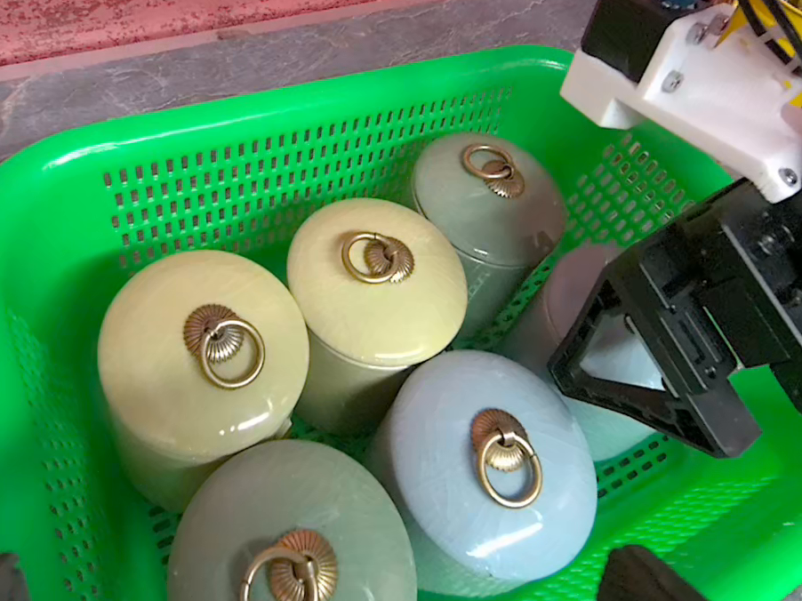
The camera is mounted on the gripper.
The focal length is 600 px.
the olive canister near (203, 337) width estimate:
8 cm
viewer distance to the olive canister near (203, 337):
22 cm
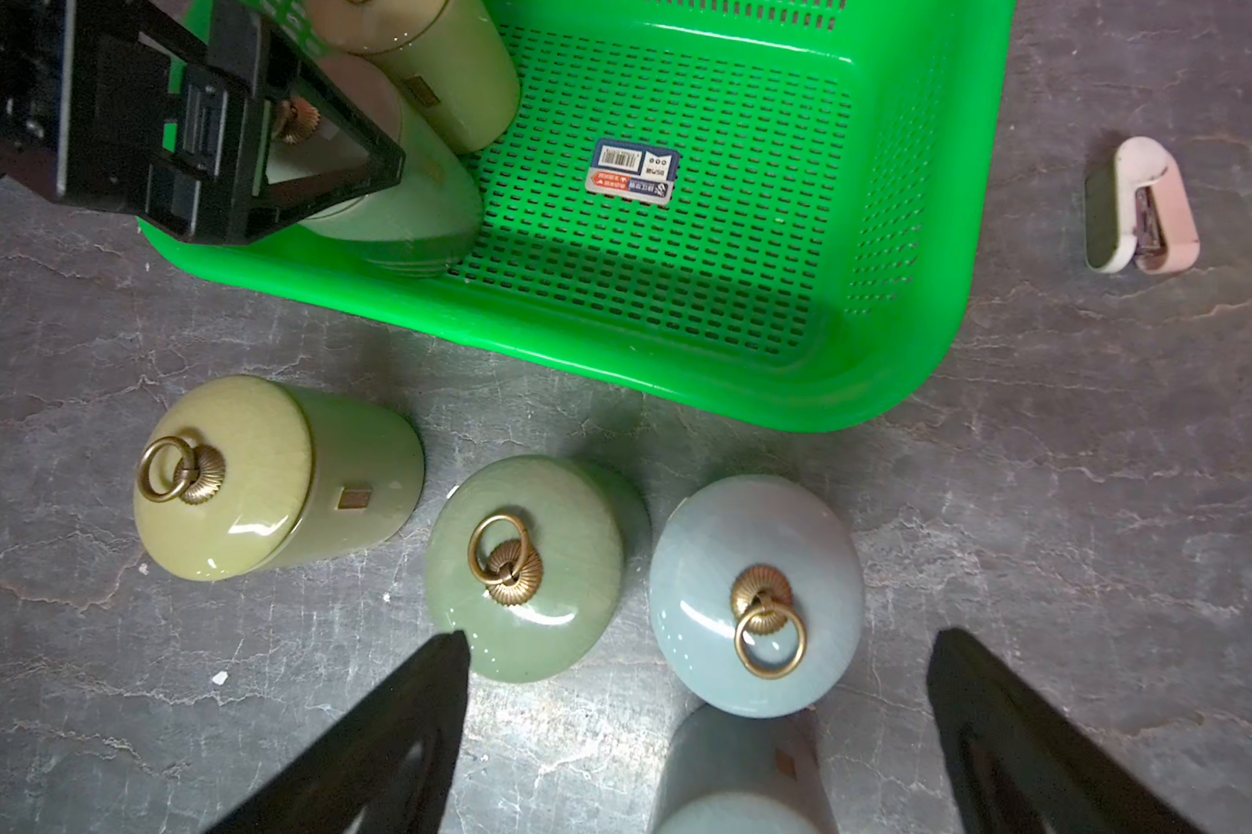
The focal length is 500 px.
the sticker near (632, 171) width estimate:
3 cm
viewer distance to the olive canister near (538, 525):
19 cm
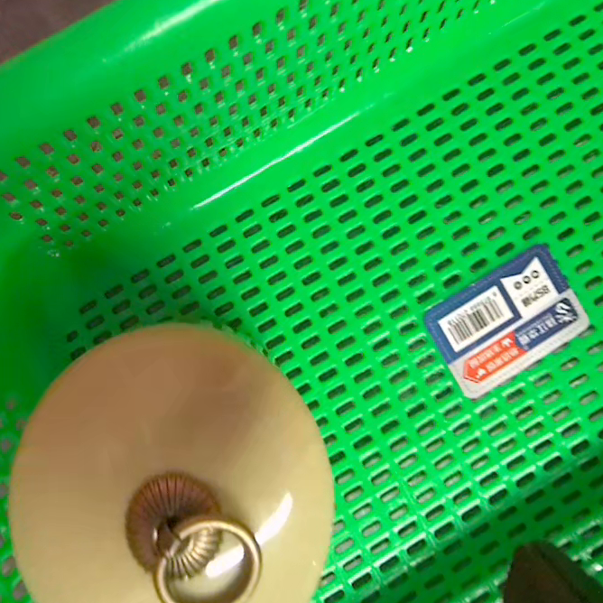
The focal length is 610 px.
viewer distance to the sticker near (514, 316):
23 cm
